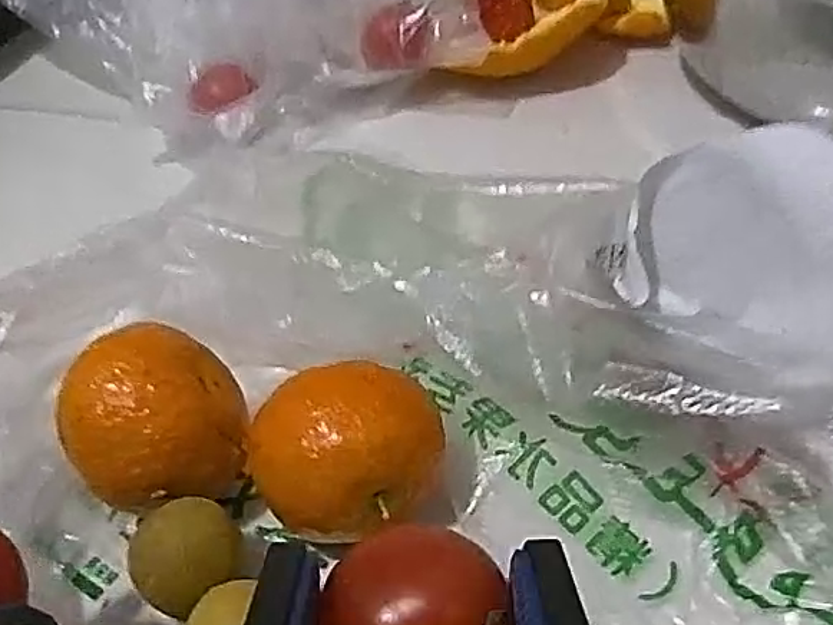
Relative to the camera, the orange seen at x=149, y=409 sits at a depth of 0.18 meters.
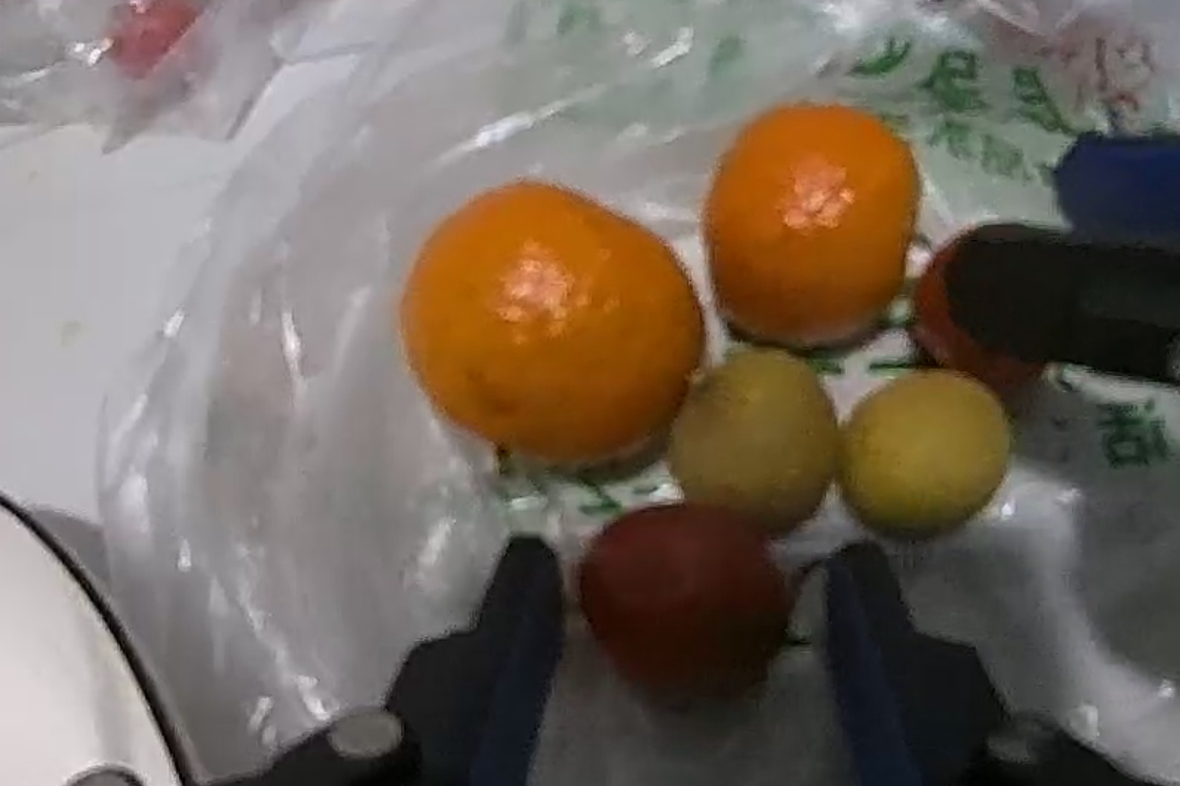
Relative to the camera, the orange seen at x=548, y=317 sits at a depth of 0.12 meters.
